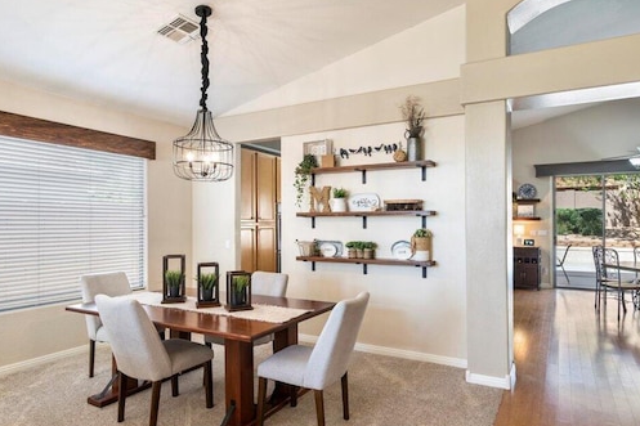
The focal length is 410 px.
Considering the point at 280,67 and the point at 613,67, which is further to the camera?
the point at 280,67

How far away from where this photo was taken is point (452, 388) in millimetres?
3260

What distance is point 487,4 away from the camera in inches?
131

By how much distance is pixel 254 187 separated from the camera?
5675mm

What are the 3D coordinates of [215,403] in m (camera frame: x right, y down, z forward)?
(-0.77, 1.41, 3.09)

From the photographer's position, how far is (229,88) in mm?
4663

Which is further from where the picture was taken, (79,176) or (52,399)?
(79,176)

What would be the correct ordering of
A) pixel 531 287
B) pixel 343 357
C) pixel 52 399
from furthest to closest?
pixel 531 287 > pixel 52 399 > pixel 343 357

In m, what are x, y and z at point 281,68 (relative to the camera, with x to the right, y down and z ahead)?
(-0.40, -1.54, 4.43)

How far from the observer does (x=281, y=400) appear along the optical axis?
3027 millimetres

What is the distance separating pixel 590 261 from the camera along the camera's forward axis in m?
8.01

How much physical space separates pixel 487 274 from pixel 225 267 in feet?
10.5

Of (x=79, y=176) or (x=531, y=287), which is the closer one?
(x=79, y=176)

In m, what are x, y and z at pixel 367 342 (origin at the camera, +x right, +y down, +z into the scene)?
(0.51, 1.35, 4.25)

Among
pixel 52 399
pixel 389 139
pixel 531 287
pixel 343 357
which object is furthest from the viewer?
pixel 531 287

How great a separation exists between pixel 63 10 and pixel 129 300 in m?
2.15

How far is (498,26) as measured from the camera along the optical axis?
10.7 ft

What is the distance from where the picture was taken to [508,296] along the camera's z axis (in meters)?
3.27

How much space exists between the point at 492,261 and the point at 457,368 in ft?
3.68

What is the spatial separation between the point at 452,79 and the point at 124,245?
3940 mm

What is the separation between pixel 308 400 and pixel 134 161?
3428 mm

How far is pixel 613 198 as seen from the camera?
25.8ft

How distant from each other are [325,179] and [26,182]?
2.84 meters
